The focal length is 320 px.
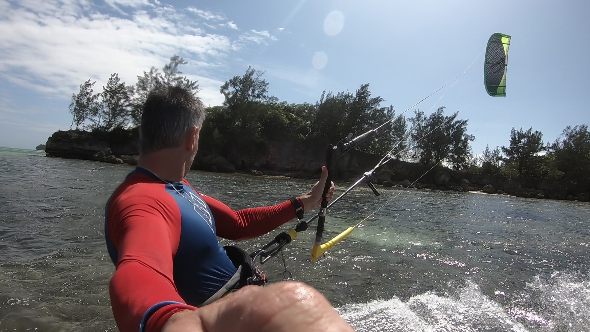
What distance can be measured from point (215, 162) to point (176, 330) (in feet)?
133

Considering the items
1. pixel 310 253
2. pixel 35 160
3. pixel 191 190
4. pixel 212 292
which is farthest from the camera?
pixel 35 160

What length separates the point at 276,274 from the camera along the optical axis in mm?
5070

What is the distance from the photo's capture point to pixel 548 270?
658cm

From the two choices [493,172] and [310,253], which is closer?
[310,253]

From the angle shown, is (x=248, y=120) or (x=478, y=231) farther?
(x=248, y=120)

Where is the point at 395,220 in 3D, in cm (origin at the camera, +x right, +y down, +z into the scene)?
(349, 188, 1123)

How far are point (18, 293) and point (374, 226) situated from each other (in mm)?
8061

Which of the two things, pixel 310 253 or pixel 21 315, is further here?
pixel 310 253

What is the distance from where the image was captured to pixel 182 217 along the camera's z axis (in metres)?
1.74

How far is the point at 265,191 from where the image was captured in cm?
1844

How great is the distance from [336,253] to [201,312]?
602 centimetres

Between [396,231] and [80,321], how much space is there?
776 centimetres

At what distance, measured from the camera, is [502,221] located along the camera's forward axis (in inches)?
555

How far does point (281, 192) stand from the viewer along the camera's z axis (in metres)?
18.4

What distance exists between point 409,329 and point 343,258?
2529 mm

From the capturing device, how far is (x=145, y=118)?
1947 millimetres

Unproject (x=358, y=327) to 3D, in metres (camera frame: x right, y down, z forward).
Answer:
(0.69, 1.76, 3.53)

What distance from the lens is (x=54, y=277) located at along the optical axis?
173 inches

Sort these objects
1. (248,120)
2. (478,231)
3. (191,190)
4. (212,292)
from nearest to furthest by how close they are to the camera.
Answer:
(212,292) < (191,190) < (478,231) < (248,120)

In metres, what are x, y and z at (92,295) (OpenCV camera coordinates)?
(-2.47, 1.58, 3.97)

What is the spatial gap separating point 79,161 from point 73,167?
40.2 ft

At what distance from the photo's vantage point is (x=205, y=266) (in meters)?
1.85
